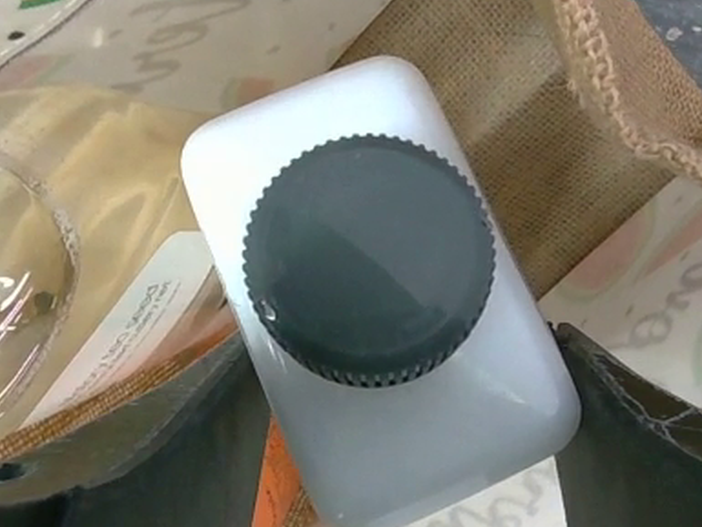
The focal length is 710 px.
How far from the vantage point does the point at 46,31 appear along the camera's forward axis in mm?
141

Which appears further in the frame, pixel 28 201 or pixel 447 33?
pixel 447 33

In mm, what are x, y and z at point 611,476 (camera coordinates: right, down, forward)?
(36, 30, 95)

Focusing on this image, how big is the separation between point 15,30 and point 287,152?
0.202 ft

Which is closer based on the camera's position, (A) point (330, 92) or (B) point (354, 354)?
(B) point (354, 354)

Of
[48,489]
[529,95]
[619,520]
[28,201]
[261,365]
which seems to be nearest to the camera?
[48,489]

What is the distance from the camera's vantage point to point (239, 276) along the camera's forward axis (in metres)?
0.12

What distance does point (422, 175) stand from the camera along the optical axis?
99mm

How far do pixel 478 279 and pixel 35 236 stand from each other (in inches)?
3.41

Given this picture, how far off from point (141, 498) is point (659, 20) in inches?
9.04

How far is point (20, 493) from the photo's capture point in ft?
0.23

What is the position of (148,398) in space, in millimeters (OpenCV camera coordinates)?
(-29, 19, 105)

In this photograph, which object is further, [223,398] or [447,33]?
[447,33]

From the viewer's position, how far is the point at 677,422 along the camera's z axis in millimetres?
89

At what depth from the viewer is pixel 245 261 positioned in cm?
9.8

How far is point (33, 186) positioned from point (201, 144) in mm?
40

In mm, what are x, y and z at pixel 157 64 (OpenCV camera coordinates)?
(-43, -45, 164)

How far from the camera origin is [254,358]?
4.54 inches

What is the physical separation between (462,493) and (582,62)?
0.223 feet

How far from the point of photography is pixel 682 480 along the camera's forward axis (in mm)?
72

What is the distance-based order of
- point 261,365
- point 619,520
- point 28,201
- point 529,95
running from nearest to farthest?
point 619,520
point 261,365
point 28,201
point 529,95

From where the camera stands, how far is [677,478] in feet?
0.24

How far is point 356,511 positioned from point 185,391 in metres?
0.03
